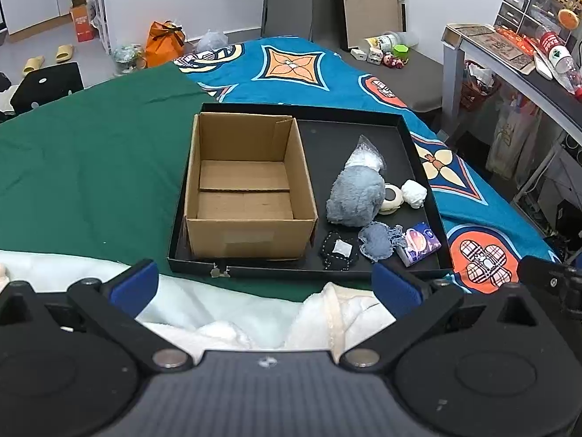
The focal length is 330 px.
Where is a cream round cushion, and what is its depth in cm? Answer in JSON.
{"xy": [392, 194], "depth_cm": 46.0}
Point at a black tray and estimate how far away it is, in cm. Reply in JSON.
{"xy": [393, 143], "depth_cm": 57.0}
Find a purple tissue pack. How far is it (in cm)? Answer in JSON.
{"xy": [420, 242], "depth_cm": 41.5}
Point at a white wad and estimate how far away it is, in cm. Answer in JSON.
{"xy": [415, 193], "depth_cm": 46.5}
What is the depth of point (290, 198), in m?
0.46
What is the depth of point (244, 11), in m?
1.63
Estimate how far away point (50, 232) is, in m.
0.41
